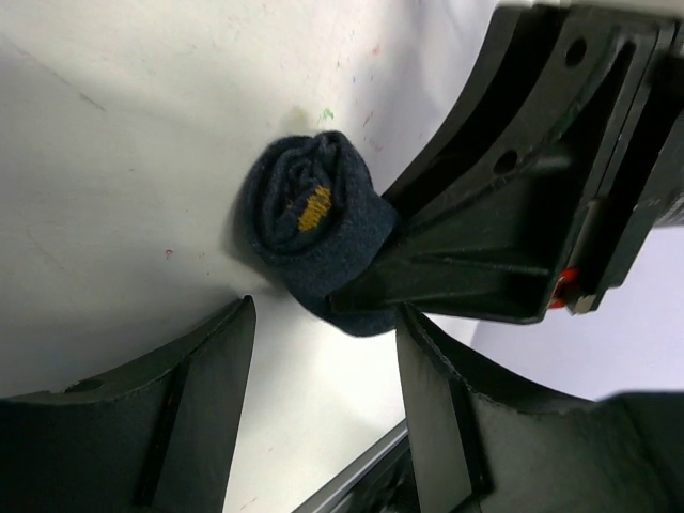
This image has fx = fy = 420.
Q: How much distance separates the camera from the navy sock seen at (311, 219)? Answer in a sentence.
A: The navy sock seen at (311, 219) is at a depth of 12.4 cm.
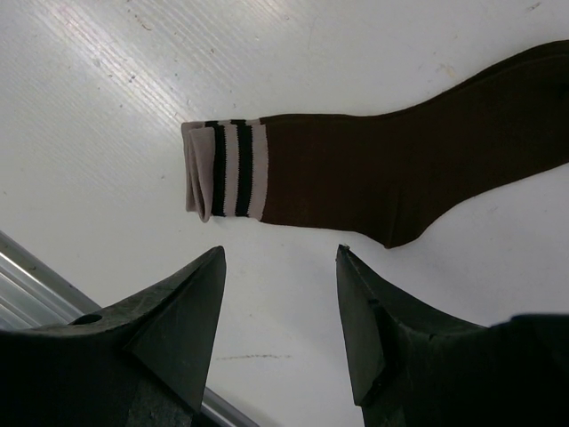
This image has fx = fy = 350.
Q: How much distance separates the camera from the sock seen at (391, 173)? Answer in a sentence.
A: The sock seen at (391, 173) is at a depth of 25.8 cm.
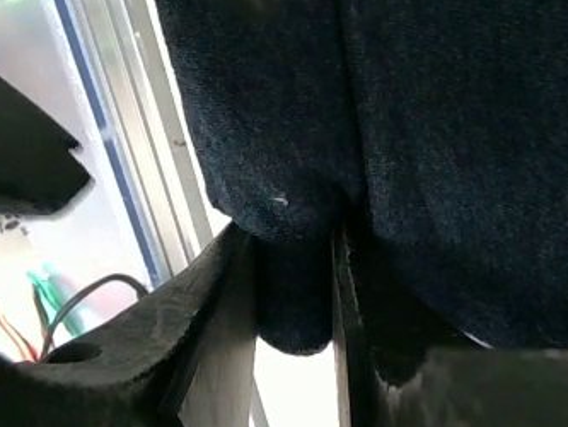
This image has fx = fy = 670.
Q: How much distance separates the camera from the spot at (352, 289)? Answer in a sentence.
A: The spot at (352, 289) is at a depth of 9.9 cm.
